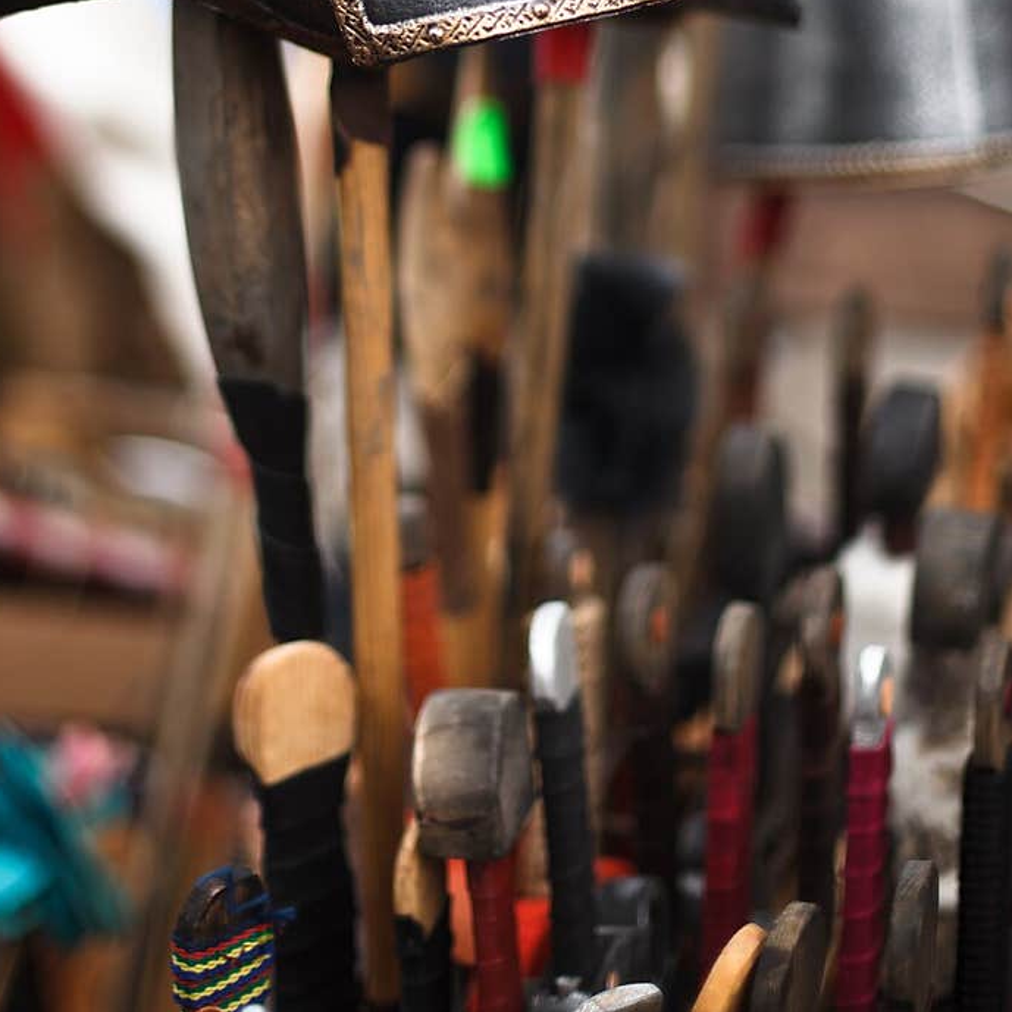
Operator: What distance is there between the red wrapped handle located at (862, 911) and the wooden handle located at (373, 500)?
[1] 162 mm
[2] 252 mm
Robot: 2
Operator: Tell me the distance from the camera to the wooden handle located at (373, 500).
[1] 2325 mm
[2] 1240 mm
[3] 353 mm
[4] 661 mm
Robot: 2
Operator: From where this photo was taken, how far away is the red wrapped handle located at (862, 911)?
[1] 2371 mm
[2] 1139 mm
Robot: 2
